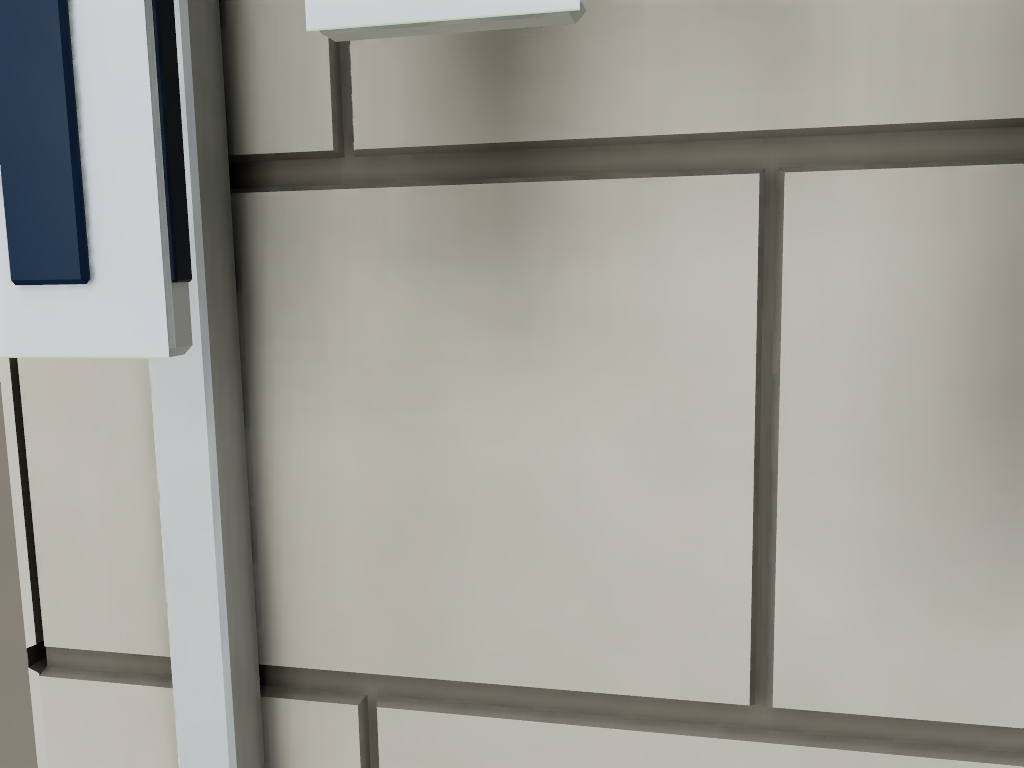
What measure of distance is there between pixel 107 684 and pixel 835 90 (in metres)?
0.36

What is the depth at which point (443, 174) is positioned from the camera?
322 mm

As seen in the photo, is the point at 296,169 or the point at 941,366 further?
the point at 296,169

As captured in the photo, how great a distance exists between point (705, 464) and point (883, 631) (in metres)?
0.08

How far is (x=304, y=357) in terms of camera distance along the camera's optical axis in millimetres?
338

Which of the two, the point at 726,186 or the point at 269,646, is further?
the point at 269,646

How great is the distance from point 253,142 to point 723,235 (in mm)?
174

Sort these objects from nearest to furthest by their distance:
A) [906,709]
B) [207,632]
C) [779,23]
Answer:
[779,23]
[906,709]
[207,632]

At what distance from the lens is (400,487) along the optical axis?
337mm

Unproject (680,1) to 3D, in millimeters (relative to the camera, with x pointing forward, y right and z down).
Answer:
(293, 55, -126)

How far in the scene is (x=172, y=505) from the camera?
330 millimetres

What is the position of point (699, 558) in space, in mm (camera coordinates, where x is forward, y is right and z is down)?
(317, 67, 62)

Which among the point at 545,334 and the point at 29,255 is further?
the point at 545,334

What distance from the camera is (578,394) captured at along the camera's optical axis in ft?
1.04

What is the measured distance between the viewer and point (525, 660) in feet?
1.10

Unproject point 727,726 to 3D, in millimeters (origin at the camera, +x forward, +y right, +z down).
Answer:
(328, 79, 126)

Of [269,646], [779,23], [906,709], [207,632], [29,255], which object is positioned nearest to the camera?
[29,255]

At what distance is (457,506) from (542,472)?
3.5cm

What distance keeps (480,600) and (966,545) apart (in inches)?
6.71

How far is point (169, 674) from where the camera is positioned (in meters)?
0.38

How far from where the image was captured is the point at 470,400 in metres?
0.33

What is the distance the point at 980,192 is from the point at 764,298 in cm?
7.3

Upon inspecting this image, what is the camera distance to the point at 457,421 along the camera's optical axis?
32.9 centimetres
